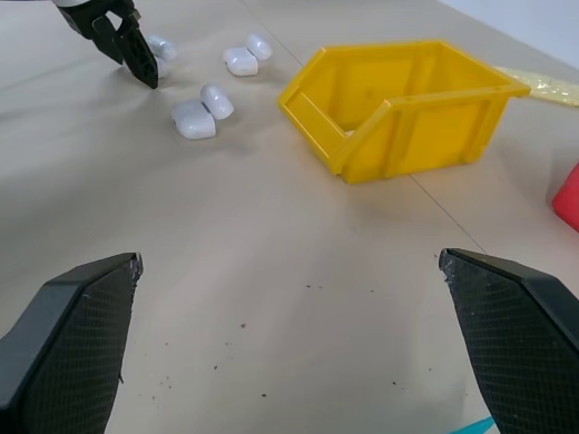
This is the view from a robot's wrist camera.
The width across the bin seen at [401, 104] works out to 191 millimetres.
